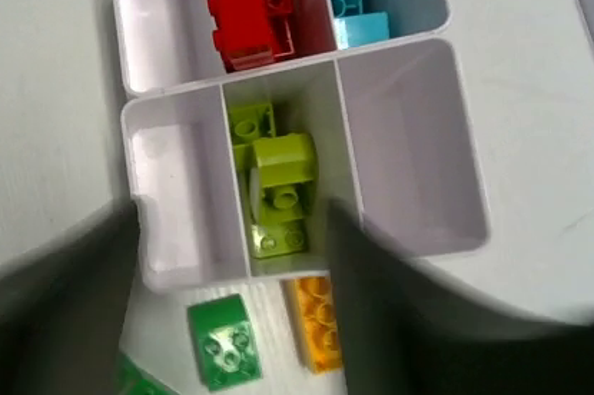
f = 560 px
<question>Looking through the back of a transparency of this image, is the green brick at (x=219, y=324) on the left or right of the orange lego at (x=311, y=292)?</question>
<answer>Right.</answer>
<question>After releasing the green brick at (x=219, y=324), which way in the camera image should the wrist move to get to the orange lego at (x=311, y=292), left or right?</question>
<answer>Right.</answer>
